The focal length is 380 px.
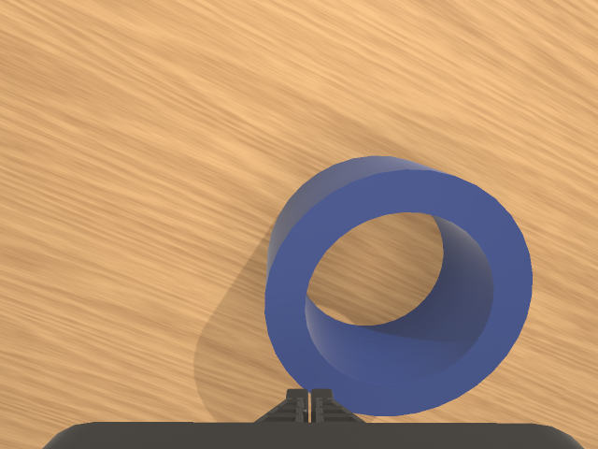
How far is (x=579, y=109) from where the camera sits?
0.182 metres

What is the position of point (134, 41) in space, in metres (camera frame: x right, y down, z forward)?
(-0.071, -0.078, 0.163)

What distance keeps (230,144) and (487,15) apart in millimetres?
128

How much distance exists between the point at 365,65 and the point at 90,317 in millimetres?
185

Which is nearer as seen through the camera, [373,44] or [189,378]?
[373,44]

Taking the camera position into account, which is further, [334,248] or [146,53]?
[334,248]

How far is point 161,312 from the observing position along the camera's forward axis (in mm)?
199

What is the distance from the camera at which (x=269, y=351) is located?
8.23 inches

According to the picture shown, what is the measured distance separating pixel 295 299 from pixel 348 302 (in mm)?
63

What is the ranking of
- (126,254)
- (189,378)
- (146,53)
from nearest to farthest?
1. (146,53)
2. (126,254)
3. (189,378)

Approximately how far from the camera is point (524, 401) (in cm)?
22.9

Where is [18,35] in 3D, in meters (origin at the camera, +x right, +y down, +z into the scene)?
(-0.118, -0.080, 0.160)

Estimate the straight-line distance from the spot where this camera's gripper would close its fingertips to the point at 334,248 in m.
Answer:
0.076

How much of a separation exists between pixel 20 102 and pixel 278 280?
139mm

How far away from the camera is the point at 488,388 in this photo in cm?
22.4

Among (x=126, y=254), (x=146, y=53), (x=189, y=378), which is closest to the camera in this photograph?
(x=146, y=53)

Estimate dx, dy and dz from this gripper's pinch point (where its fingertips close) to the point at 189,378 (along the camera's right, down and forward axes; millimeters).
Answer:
(-65, 18, 67)

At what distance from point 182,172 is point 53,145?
0.191 feet

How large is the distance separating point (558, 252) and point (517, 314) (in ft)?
0.232

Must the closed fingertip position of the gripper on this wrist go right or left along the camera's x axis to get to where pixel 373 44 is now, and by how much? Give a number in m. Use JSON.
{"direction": "right", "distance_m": 0.029}

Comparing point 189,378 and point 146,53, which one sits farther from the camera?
point 189,378

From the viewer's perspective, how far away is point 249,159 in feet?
0.590

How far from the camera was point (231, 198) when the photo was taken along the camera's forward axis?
185mm

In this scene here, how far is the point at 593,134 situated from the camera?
18.6 cm

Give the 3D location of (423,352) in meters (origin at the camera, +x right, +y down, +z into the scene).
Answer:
(0.058, 0.059, 0.177)

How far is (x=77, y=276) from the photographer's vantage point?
19.1cm
